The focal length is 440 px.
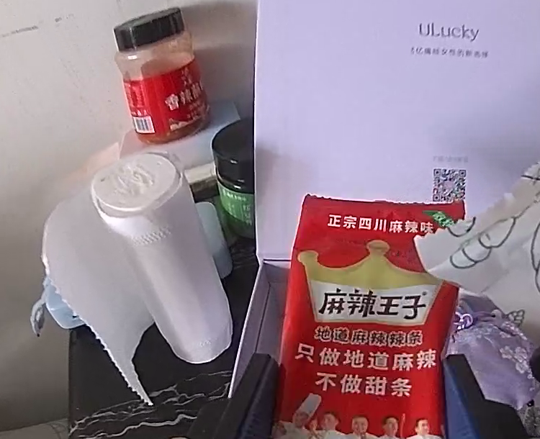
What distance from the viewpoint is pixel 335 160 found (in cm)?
25.2

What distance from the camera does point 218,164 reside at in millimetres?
342

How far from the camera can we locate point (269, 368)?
11.4 cm

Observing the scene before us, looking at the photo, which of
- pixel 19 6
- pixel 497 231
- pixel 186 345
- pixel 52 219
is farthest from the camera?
pixel 19 6

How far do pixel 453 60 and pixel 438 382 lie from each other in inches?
7.51

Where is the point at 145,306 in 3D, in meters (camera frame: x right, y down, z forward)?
(-0.077, 0.051, 0.261)

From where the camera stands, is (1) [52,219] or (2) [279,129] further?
(2) [279,129]

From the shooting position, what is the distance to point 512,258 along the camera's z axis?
9.4 cm

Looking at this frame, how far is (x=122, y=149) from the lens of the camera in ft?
1.32

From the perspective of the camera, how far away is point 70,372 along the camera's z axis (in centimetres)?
30.3

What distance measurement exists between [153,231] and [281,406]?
0.419 ft

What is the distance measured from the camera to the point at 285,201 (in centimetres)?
26.4

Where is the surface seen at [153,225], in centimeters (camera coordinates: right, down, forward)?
(-5.8, 0.3, 21.5)

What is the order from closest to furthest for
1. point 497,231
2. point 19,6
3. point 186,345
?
1. point 497,231
2. point 186,345
3. point 19,6

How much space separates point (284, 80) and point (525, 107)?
144 mm

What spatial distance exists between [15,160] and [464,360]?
1.524 ft

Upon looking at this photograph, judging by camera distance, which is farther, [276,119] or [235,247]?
[235,247]

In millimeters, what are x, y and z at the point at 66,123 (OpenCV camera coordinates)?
(-211, -97, 412)

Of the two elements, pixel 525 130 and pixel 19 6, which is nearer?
pixel 525 130

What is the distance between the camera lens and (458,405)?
0.295 feet

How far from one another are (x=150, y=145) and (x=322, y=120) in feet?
0.64

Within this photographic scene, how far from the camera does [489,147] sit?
9.03 inches

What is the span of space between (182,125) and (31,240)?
0.841 feet
